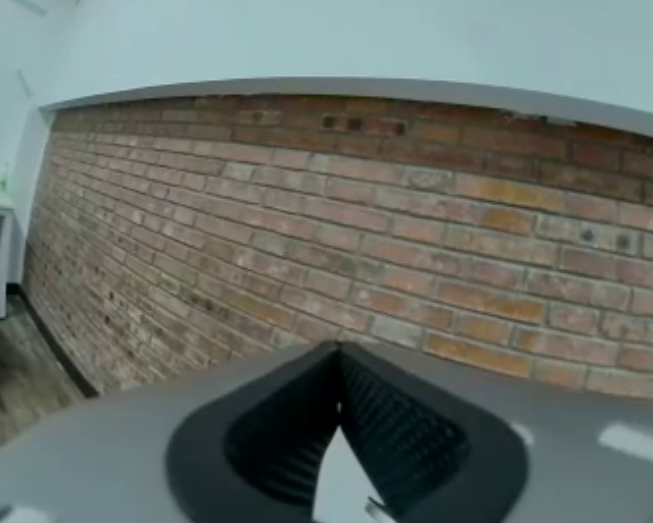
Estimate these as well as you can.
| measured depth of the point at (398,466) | 84 mm |
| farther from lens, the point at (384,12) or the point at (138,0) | the point at (138,0) |
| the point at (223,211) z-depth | 850 mm |
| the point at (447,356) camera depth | 612 mm |
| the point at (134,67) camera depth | 875 mm |
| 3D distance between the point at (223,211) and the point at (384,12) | 682 mm |
